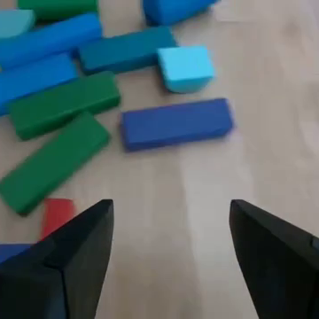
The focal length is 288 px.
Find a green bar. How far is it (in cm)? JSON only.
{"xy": [52, 161], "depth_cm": 17.6}
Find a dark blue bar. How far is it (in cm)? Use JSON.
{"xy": [176, 122], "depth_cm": 19.1}
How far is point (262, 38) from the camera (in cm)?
24.1
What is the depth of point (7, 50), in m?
0.195
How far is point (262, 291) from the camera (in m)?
0.081
